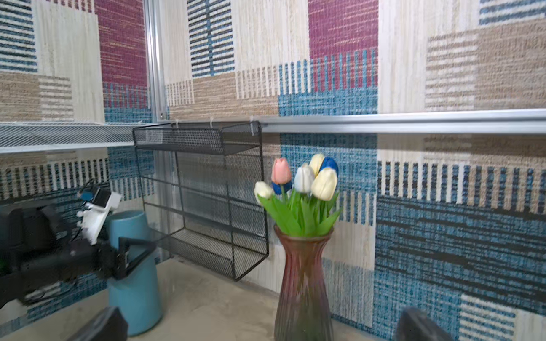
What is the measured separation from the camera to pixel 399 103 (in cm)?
50.4

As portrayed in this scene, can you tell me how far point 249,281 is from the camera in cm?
74.6

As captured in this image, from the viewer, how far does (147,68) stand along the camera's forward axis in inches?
32.93

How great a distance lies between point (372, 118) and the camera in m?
0.48

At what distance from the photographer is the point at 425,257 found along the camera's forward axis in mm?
521

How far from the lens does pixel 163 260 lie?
0.86 meters

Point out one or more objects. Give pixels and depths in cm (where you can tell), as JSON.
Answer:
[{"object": "empty blue vase", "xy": [133, 299], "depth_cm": 54.0}, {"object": "ribbed glass vase", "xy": [302, 309]}]

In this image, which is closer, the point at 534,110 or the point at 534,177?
the point at 534,110

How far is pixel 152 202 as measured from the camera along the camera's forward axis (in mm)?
887

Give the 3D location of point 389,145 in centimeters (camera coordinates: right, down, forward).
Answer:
(21.1, -4.3, 52.6)

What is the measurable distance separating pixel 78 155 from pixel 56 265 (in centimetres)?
35.7

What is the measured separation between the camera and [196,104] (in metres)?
0.78

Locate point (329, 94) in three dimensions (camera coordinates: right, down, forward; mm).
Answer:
(110, -142, 569)

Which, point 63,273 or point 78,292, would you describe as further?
point 78,292

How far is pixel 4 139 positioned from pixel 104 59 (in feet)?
0.98

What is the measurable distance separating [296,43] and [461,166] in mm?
369

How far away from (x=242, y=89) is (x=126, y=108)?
36.3cm

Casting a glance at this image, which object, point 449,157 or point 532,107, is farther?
point 449,157
